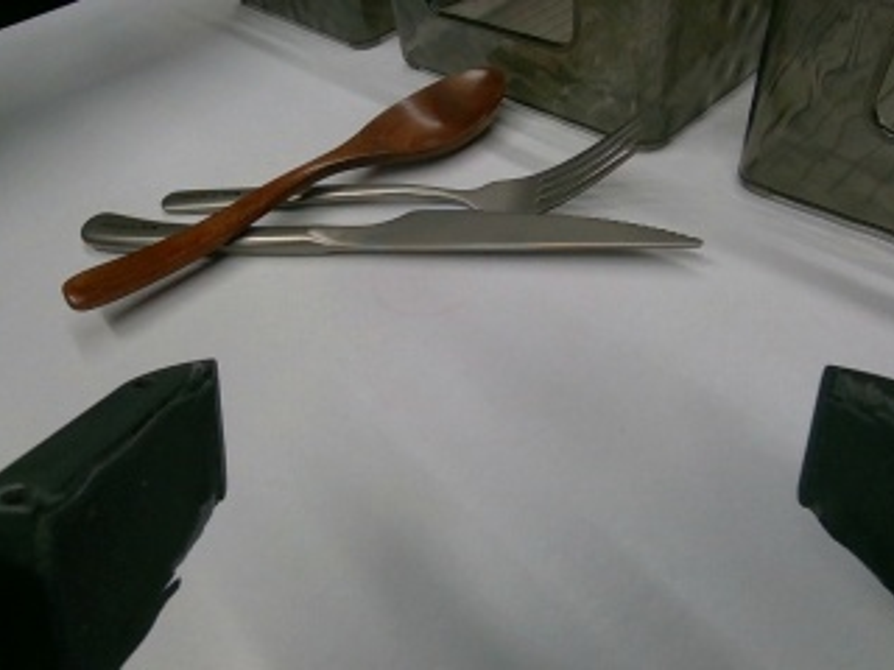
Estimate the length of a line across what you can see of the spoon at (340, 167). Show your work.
Physical span ≈ 17.4 cm
Edges: (69, 304), (503, 86)
Span in pixels = sqrt((503 - 69)^2 + (304 - 86)^2) = 486 px
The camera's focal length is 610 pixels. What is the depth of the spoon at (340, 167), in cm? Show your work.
Depth = focal length * physical span / span in pixels = 610 * 17.4 / 486 = 21.8 cm
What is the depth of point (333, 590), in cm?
13.4
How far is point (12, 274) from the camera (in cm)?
24.0
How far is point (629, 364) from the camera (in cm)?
16.1
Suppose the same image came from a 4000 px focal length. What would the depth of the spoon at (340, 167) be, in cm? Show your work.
Depth = focal length * physical span / span in pixels = 4000 * 17.4 / 486 = 143.2 cm
